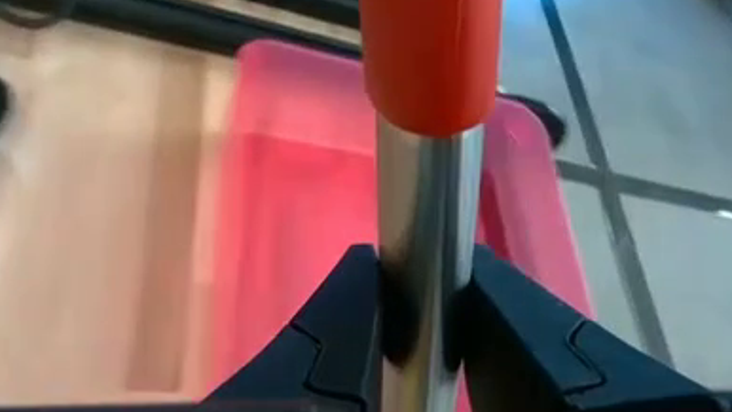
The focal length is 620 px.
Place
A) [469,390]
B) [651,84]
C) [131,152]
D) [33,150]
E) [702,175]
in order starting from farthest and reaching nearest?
[651,84] → [702,175] → [131,152] → [33,150] → [469,390]

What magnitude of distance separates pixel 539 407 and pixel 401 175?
0.03 metres

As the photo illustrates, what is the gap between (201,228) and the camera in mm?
323

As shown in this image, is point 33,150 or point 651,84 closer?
point 33,150

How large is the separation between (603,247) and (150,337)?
1653 mm

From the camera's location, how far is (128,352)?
27.9 cm

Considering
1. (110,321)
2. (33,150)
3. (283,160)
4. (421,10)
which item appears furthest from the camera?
(283,160)

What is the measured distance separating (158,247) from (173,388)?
6.9cm

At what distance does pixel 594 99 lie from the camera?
82.77 inches

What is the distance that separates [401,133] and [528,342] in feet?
0.10

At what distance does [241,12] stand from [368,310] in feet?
1.16

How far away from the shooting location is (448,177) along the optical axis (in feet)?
0.26

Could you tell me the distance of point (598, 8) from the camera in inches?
95.97

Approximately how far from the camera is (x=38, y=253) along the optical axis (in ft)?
0.93

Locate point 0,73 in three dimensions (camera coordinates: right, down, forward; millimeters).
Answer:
(-189, -69, 318)

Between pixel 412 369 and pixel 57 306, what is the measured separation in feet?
0.77

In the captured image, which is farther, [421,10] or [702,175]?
[702,175]

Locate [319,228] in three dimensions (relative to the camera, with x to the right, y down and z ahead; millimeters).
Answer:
(-26, 12, 350)

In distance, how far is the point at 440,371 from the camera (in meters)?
0.09

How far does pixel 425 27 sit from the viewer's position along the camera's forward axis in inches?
2.66

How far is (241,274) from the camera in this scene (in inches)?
12.50

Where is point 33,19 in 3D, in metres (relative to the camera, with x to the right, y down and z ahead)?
(-0.182, -0.102, 0.333)
